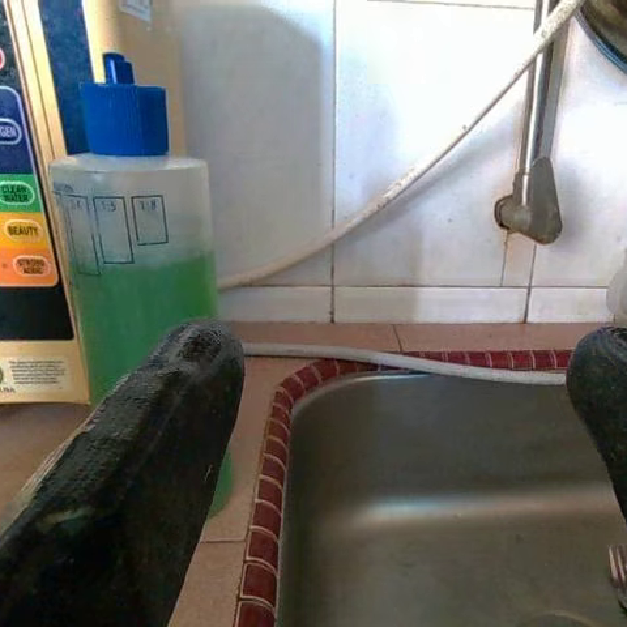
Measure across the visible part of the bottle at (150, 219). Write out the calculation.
Real size ≈ 5.4 cm
Endpoints: (66, 234), (210, 209)
Size in the image = sqrt((210 - 66)^2 + (234 - 209)^2) = 146 px
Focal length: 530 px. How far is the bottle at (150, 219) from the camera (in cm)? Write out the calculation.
Depth = focal length * real size / size in the image = 530 * 5.4 / 146 = 19.6 cm
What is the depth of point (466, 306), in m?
0.504
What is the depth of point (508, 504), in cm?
47.3
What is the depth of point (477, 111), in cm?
38.3
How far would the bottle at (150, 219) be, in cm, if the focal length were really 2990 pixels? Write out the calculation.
Depth = focal length * real size / size in the image = 2990 * 5.4 / 146 = 110.6 cm
